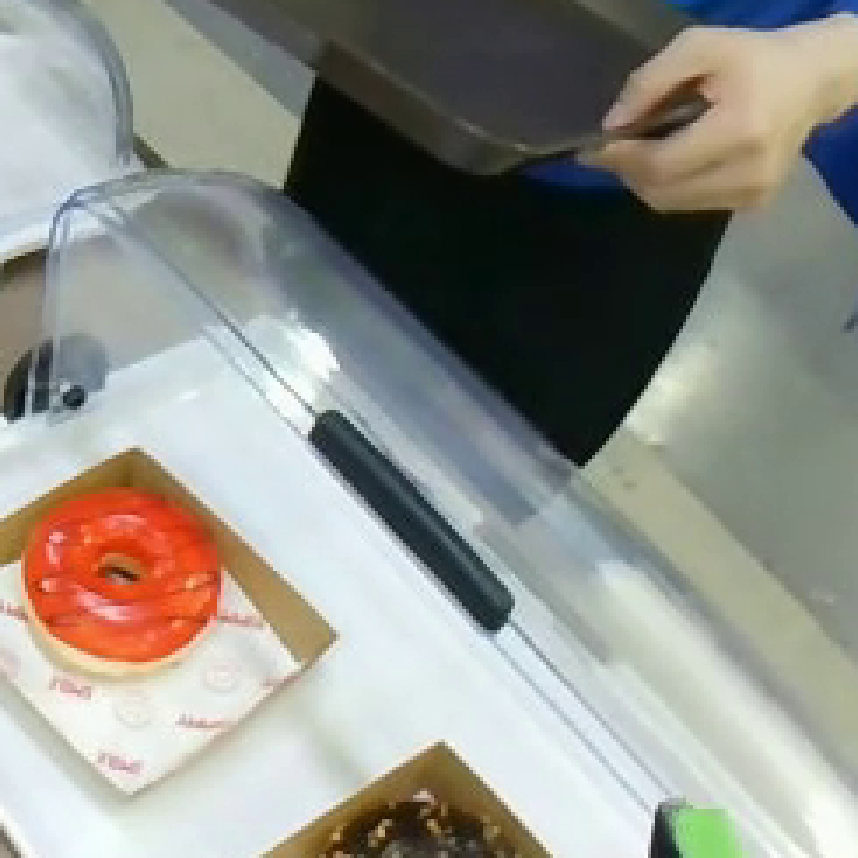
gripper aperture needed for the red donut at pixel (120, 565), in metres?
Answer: Close to 0.087 metres.
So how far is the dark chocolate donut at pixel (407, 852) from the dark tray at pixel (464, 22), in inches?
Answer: They're about 16.5 inches apart.
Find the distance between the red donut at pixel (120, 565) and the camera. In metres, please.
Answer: Depth: 0.570 metres.
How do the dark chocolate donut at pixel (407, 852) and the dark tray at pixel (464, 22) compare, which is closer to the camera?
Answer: The dark chocolate donut sits closer.
